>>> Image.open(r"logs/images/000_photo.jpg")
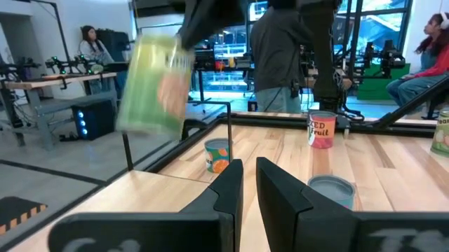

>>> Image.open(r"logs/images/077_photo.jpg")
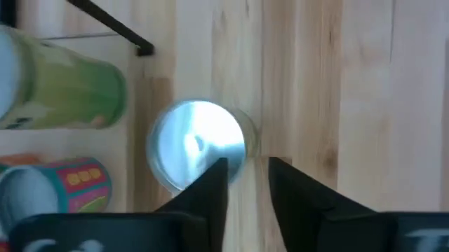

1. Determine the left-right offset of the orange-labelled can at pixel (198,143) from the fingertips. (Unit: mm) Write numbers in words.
left twenty-eight millimetres
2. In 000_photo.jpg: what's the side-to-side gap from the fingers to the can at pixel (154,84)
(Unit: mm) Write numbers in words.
left seventy-nine millimetres
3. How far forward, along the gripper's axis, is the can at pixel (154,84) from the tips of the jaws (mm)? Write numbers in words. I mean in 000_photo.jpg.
one hundred twenty millimetres
